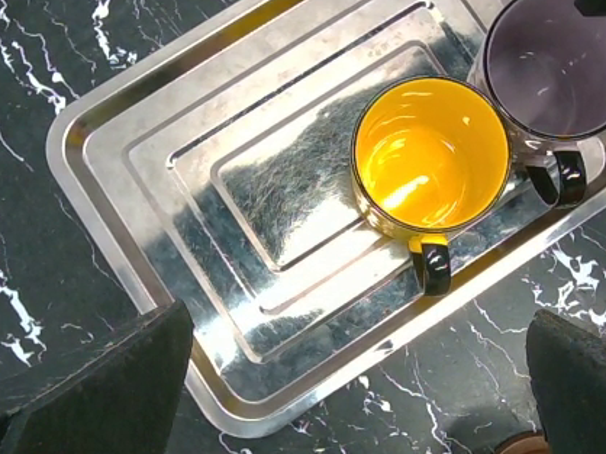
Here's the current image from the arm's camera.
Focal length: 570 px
Lining my fingers up with the rectangular steel tray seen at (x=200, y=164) takes a sideways move of 11.1 cm to the left.
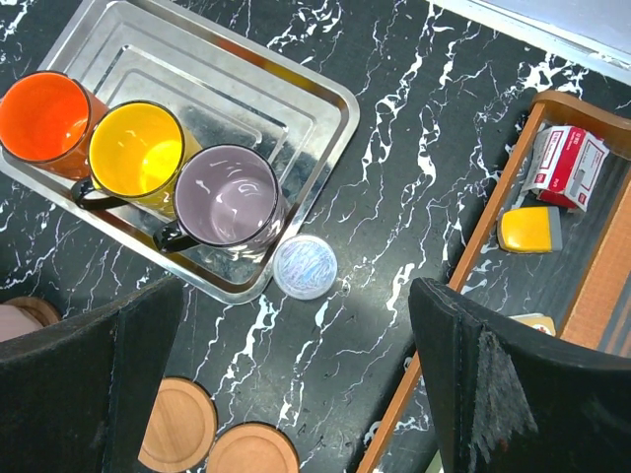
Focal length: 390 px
Lining my fingers up with the purple cup seen at (x=229, y=201) takes a sideways move of 7.8 cm to the left.
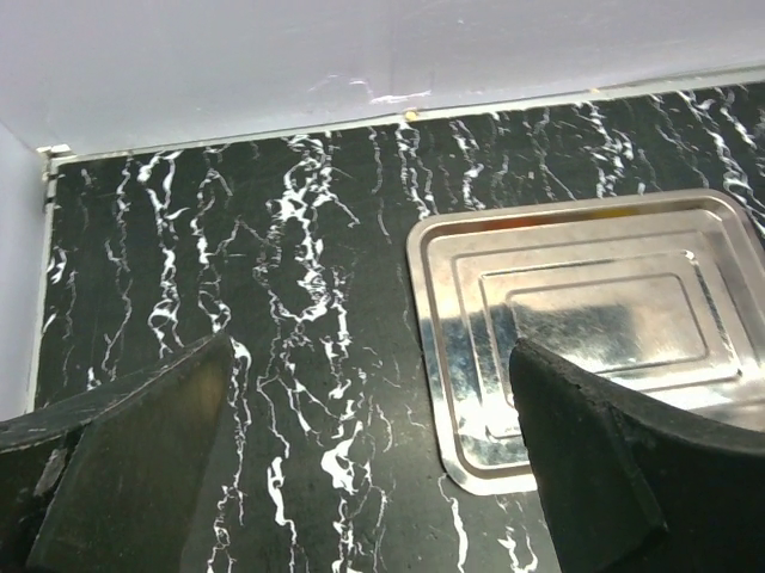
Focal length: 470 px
Lining my fingers up with the rectangular steel tray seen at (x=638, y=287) takes a sideways move of 25.8 cm to the right.
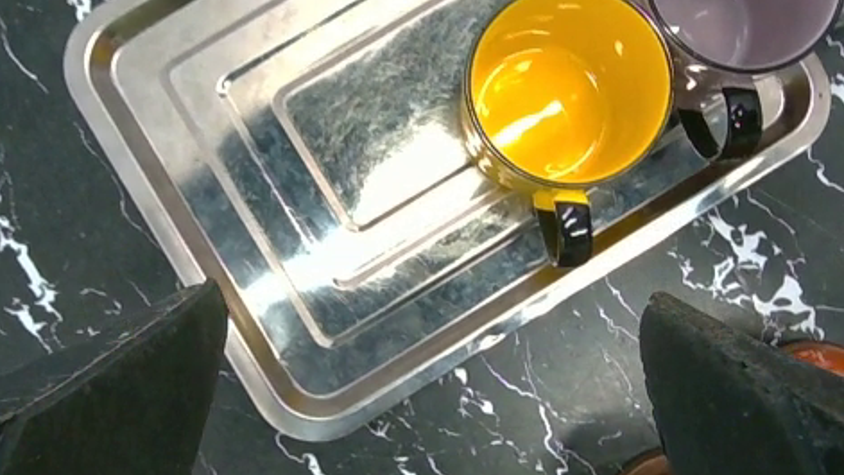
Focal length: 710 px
Lining my fingers up with the steel tray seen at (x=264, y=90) takes a sideways move of 9.2 cm to the left.
